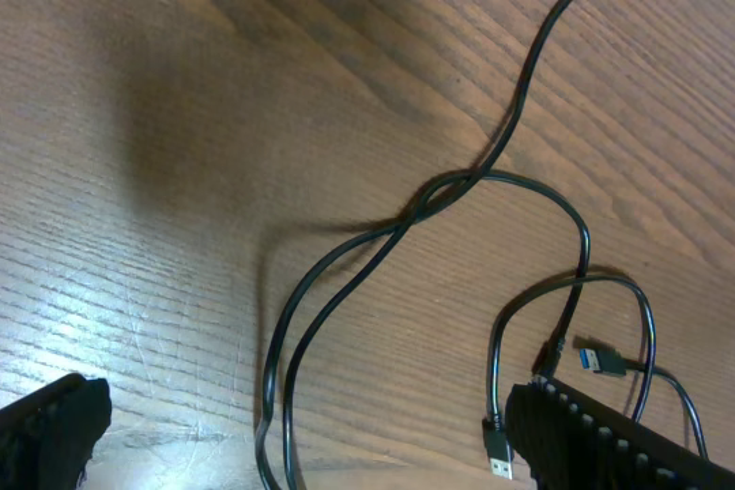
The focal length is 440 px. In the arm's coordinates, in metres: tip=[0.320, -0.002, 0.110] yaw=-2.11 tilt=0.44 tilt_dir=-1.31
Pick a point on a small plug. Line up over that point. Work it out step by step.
Small plug: pixel (500, 453)
Going straight down, the gripper lands at: (229, 280)
Gap right in the image ≈ 0.160 m
Gap up in the image ≈ -0.115 m
Image right, in the arm's axes = (cos(yaw), sin(yaw)) = (cos(-2.11), sin(-2.11)) = (-0.513, -0.858)
Image up, in the arm's axes = (-sin(yaw), cos(yaw)) = (0.858, -0.513)
Move = gap right · image right + gap up · image up = 0.160 · (-0.513, -0.858) + (-0.115) · (0.858, -0.513) = (-0.181, -0.078) m
New position = tip + move = (0.320, -0.002) + (-0.181, -0.078) = (0.139, -0.080) m
Distance to move = √((-0.181)² + (-0.078)²) = 0.197 m
Already lined up (within 0.02 m)? 0.197 ≥ 0.02, so no
